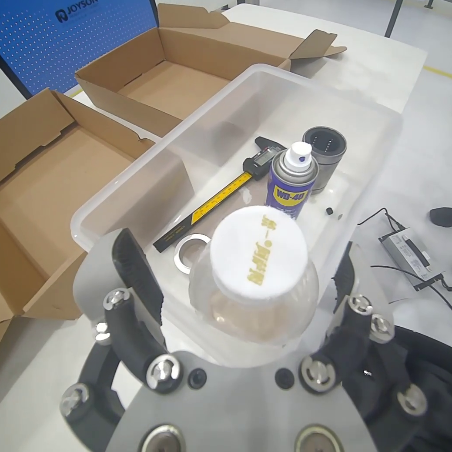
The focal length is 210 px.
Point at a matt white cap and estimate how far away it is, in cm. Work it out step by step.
Pixel: (298, 159)
Opposite edges: (293, 170), (304, 142)
Apparent span = √((304 − 293)² + (170 − 142)²) = 30 px
True span ≈ 2.4 cm
Distance from the camera = focal length × true span / apparent span = 210 × 2.4 / 30 = 16.8 cm
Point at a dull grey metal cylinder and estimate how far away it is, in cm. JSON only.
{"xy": [329, 143], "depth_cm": 24.5}
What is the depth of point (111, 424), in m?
0.058
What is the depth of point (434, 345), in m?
0.529
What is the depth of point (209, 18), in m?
0.514
